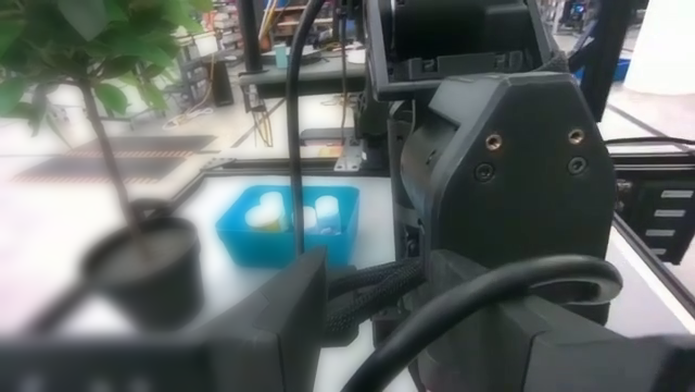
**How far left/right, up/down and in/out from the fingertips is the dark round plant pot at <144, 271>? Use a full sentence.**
The move that takes the tool tip to the dark round plant pot at <144, 271>, in its own frame, is 23.0 cm left, 14.2 cm down and 22.4 cm forward.

